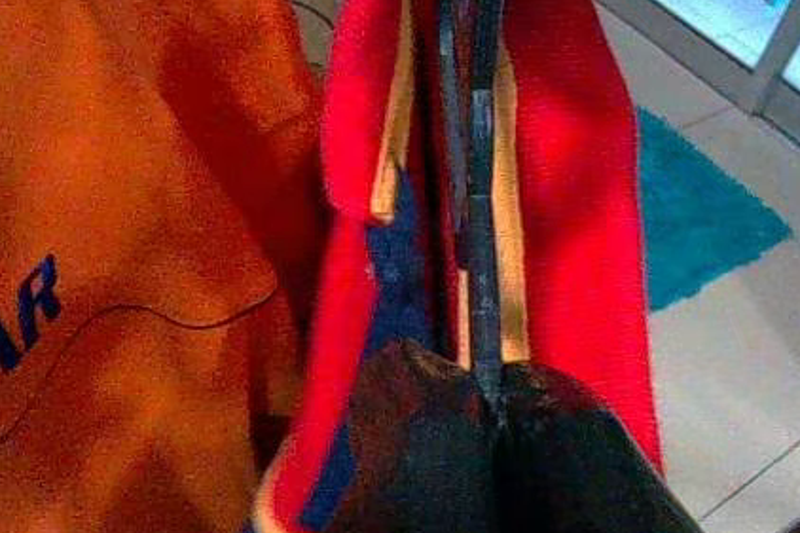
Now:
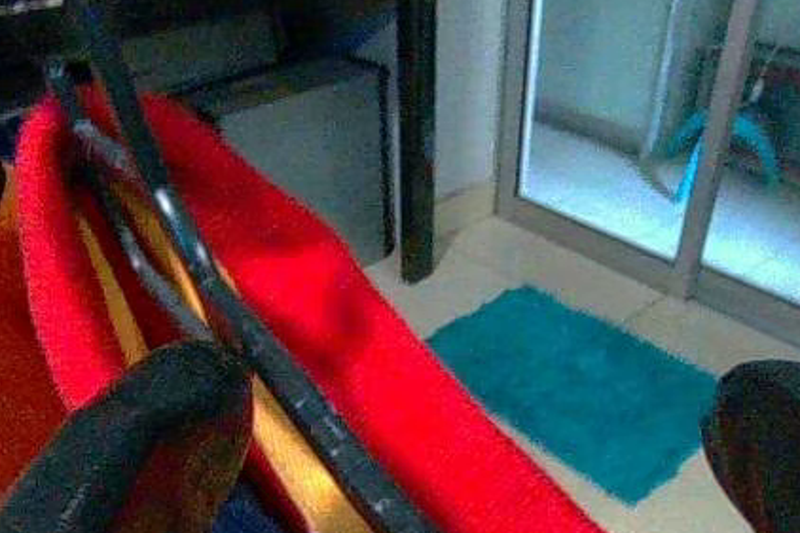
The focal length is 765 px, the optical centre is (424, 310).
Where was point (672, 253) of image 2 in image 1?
[751, 60]
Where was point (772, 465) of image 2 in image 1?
on the gripper
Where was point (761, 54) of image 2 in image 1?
out of view
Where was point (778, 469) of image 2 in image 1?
on the gripper
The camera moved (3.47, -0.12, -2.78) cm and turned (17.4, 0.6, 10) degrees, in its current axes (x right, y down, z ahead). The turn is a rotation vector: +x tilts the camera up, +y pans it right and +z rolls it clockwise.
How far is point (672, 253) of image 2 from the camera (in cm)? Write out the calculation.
Match in image 1: (751, 60)
Lens distortion: small
Corrected for the turn = (751, 60) rotated by (-17.4, -0.6, -10) degrees = (697, 252)
Parallax in x = 697 - 672 = 25 px
Pixels from centre = 697 - 424 = 273 px
Depth = (focal length * move right - pixels from centre * move ahead) / parallax = (765 * 3.47 - 273 * (-2.78)) / 25 = (2654.55 - (-758.94)) / 25 = 3413.49 / 25 = 136.5 cm
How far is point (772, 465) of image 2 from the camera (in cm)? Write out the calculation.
Match in image 1: it moves with the camera, so can't triangulate
Estimated depth ~ 9.0 cm
